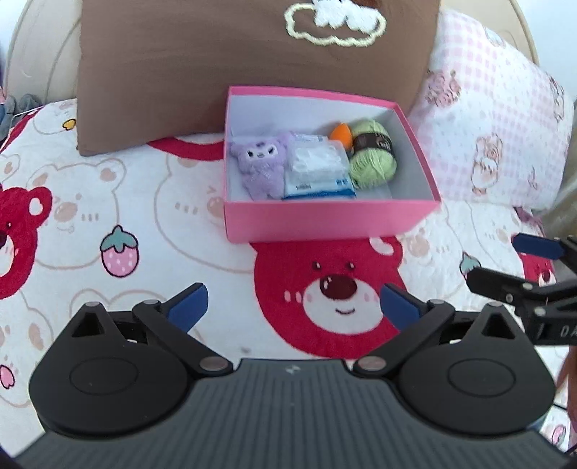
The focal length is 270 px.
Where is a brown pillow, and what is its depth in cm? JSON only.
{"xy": [234, 65], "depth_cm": 34.5}
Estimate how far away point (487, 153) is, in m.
0.439
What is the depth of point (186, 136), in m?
0.430
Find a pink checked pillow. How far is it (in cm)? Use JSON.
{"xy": [497, 119], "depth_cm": 41.1}
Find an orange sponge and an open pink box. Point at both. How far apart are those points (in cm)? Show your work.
Orange sponge: pixel (341, 134), depth ~ 43.0 cm
Open pink box: pixel (324, 220), depth ~ 33.2 cm
Difference across the image ~ 15.1 cm
Depth difference = 43.0 - 33.2 = 9.8 cm
Total distance = sqrt(difference across the image**2 + depth difference**2) = sqrt(15.1**2 + 9.8**2) = 18.0 cm
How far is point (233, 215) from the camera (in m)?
0.295
